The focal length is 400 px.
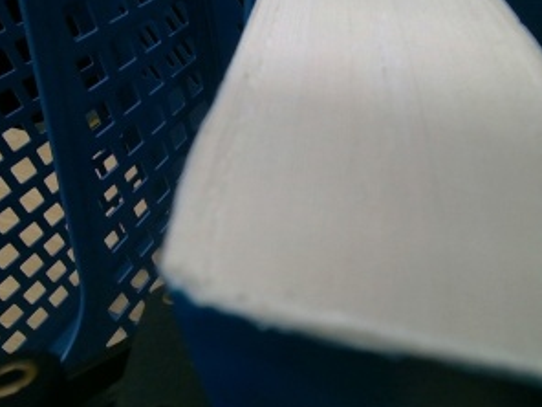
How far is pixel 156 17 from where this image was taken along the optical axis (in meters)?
0.18

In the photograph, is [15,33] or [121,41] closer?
[121,41]

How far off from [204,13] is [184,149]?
0.234ft

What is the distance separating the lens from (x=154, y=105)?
0.20 metres

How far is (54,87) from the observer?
0.14 metres

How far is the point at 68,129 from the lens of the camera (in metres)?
0.15

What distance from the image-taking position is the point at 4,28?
0.20 metres

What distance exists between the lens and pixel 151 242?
22.4 cm

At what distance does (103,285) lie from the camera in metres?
0.20

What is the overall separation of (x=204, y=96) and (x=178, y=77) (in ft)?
0.08

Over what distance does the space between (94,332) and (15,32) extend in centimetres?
15.5

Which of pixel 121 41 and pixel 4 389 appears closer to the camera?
pixel 4 389

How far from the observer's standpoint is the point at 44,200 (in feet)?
0.83

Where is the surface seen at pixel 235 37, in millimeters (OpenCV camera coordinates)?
(-18, -87, 210)

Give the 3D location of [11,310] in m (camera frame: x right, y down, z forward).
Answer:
(-0.166, 0.069, 0.268)

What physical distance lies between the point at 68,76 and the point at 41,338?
20.0 centimetres

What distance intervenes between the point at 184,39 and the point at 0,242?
0.507ft

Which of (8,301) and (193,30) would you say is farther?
(8,301)

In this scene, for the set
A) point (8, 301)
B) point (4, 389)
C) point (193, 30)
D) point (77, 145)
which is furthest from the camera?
point (8, 301)

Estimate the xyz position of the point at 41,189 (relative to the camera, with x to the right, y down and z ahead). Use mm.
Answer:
(-138, -8, 250)

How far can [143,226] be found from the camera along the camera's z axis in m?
0.21

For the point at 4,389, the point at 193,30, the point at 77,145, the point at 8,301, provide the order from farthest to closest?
the point at 8,301
the point at 193,30
the point at 77,145
the point at 4,389

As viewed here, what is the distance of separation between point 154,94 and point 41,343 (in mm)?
191
